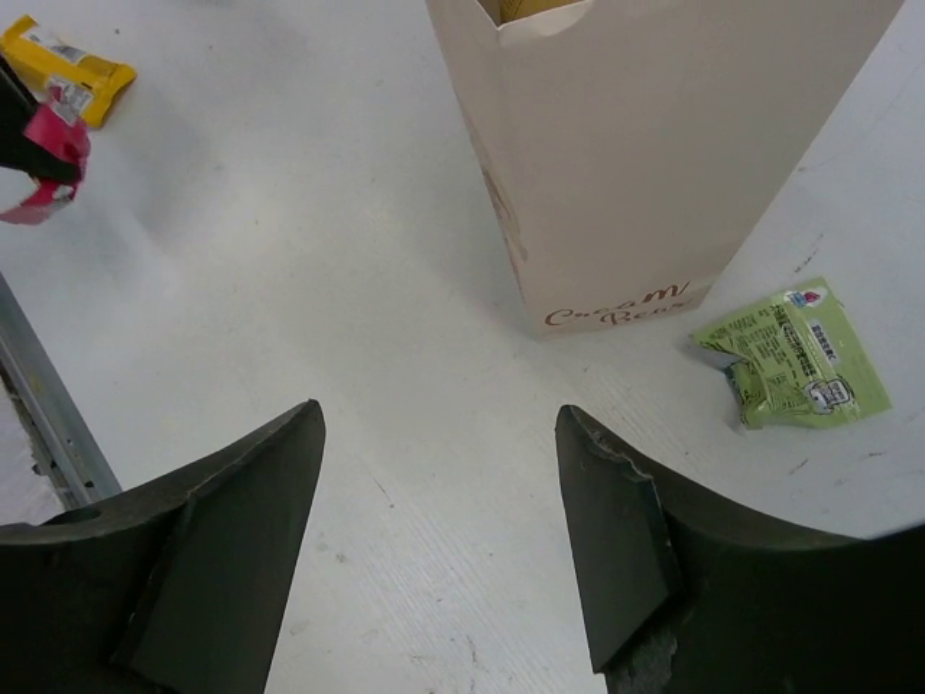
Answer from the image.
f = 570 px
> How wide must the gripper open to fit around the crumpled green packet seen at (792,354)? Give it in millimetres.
84 millimeters
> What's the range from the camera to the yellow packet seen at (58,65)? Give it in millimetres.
502 millimeters
